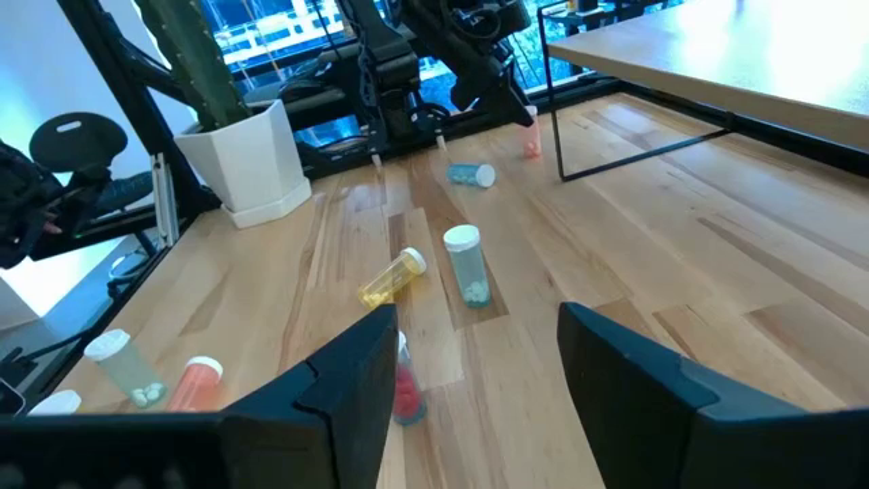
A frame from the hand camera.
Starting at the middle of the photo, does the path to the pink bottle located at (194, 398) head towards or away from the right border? away from
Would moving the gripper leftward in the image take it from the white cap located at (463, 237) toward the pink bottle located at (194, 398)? yes
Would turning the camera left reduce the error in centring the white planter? yes
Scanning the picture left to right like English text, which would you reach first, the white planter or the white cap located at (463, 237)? the white planter
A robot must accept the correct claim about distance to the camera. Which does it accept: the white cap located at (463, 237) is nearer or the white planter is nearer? the white cap is nearer
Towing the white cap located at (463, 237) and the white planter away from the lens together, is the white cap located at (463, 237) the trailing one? yes
